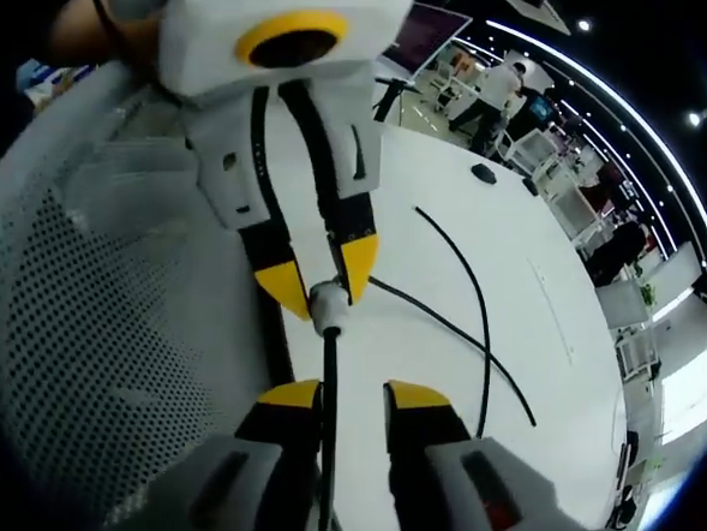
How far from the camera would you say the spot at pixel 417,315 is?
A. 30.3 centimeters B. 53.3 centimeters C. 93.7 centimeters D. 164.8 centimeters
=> A.
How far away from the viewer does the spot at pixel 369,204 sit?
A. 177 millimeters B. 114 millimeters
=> B.
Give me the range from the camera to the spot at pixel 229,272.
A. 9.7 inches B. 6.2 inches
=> A.
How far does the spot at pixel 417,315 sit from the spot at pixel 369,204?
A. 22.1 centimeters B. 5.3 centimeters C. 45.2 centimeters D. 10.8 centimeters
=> A.
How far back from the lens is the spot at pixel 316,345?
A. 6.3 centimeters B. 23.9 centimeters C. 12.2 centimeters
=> B.
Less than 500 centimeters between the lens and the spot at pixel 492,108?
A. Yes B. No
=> A.
